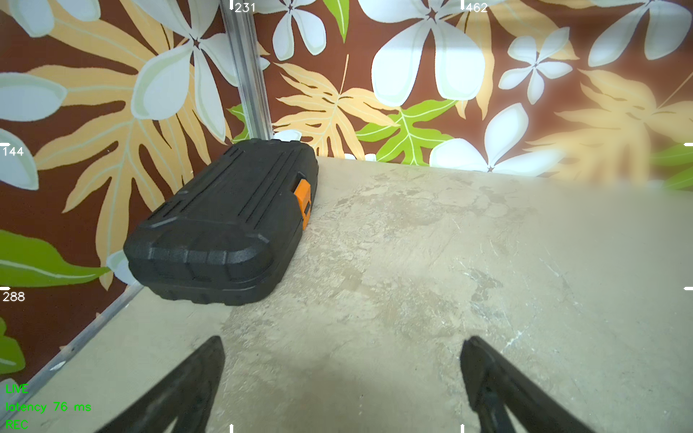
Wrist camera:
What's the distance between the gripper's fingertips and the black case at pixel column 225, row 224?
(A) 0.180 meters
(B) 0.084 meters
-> A
